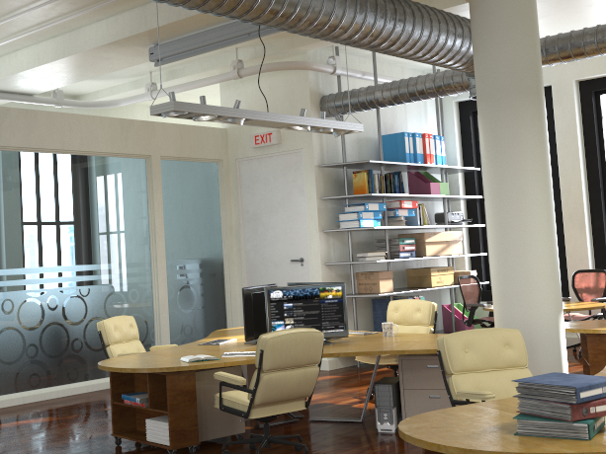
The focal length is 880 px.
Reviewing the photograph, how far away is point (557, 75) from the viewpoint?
1405 cm

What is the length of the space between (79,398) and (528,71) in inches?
243

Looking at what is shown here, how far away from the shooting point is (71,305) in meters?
10.6

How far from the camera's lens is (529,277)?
7.37 m

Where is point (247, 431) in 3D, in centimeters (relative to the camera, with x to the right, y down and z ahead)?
(-51, 186, 805)

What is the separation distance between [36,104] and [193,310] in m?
4.43

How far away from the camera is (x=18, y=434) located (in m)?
8.09

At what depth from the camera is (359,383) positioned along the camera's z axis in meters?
10.8

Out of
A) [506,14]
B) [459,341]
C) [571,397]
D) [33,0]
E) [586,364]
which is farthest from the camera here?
[586,364]

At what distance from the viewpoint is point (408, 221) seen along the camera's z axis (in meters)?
13.4

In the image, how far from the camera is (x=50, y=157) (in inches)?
414

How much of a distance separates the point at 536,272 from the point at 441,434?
3442 millimetres

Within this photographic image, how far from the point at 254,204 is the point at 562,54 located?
481 cm

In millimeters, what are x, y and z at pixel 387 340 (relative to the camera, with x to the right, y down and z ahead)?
(757, 1054, 8511)

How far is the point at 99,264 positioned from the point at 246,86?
3603mm

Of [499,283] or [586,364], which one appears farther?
[586,364]

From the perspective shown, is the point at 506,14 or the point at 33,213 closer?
the point at 506,14

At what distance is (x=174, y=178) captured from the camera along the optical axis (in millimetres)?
12240

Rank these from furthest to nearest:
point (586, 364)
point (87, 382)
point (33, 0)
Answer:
point (87, 382), point (586, 364), point (33, 0)

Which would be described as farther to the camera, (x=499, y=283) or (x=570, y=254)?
(x=570, y=254)

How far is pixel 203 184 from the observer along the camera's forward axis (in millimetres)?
12707

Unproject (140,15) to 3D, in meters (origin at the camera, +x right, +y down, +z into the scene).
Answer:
(-1.79, -2.36, 9.55)

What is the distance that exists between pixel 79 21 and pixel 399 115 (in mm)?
5835
